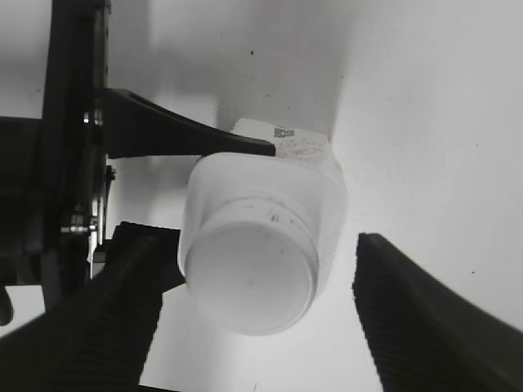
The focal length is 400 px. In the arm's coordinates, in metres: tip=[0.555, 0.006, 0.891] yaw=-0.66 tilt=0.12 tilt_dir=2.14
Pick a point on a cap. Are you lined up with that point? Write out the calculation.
Cap: pixel (249, 282)
Where the gripper would land: (259, 265)
Gap right in the picture ≈ -0.002 m
Gap up in the picture ≈ 0.001 m
Picture right, in the arm's axes = (cos(yaw), sin(yaw)) = (cos(-0.66), sin(-0.66)) = (0.790, -0.613)
Picture up, in the arm's axes = (-sin(yaw), cos(yaw)) = (0.613, 0.790)
Move = gap right × picture right + gap up × picture up = -0.002 × (0.790, -0.613) + 0.001 × (0.613, 0.790) = (-0.001, 0.002) m
Target = tip + move = (0.555, 0.006) + (-0.001, 0.002) = (0.554, 0.008) m
Length of the move = √((-0.001)² + 0.002²) = 0.002 m
Lined up (within 0.02 m)? 0.002 < 0.02, so yes
